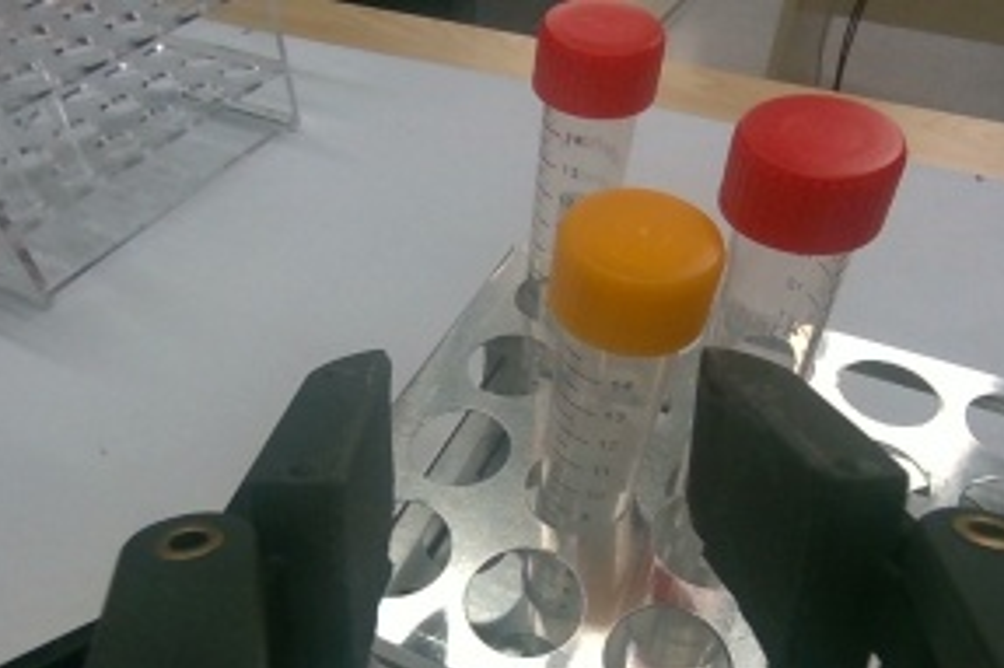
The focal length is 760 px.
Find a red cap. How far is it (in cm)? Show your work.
Location: (816, 159)
Edge pixels: (733, 148), (889, 200)
Apparent size = √((889 − 733)² + (200 − 148)²) = 164 px
Actual size ≈ 2.0 cm
Distance from the camera = focal length × actual size / apparent size = 760 × 2.0 / 164 = 9.3 cm
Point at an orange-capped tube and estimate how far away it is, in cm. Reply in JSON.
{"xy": [641, 253], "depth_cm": 9.0}
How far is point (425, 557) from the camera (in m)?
0.131
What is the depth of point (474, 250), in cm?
30.4
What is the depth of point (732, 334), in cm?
10.2
